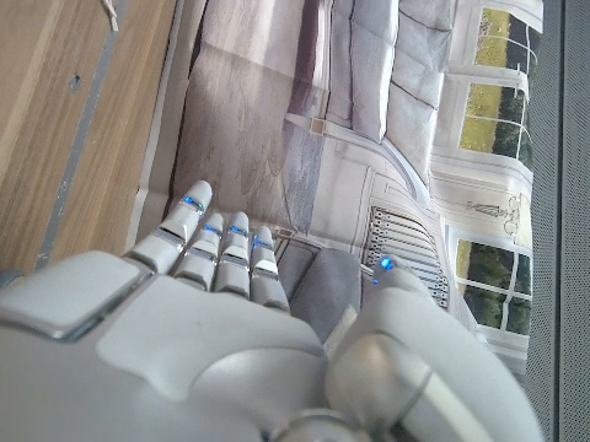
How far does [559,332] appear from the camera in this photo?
45.08 inches

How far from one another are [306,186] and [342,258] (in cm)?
13.1

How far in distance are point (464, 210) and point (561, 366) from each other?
942 millimetres

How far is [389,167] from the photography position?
0.528 meters

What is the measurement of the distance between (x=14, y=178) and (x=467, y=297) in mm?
776

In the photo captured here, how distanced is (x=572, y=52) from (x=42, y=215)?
1.986m

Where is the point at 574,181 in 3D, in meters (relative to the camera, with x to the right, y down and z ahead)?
(1.143, -0.150, 1.223)

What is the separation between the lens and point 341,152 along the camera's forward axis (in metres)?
0.491

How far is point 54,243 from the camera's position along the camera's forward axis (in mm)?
242

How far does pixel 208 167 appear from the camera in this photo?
1.456 feet

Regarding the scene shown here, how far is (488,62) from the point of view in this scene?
0.695 meters

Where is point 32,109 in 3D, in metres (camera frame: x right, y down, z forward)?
(-0.189, -0.074, 0.184)

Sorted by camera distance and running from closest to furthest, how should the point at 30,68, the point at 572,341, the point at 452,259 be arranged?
the point at 30,68
the point at 452,259
the point at 572,341

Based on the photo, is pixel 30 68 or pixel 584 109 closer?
pixel 30 68

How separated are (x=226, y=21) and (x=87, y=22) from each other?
279mm

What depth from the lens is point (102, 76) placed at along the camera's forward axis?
0.873 feet

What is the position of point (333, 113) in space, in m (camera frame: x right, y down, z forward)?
(0.067, -0.177, 0.498)

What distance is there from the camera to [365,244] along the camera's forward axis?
489mm

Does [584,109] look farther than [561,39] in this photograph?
No

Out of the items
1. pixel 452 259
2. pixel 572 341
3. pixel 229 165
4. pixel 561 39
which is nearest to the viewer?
pixel 229 165

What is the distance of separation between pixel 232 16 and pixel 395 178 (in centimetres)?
38.7

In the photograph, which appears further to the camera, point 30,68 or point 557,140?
point 557,140

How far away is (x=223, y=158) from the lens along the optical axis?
1.457 ft
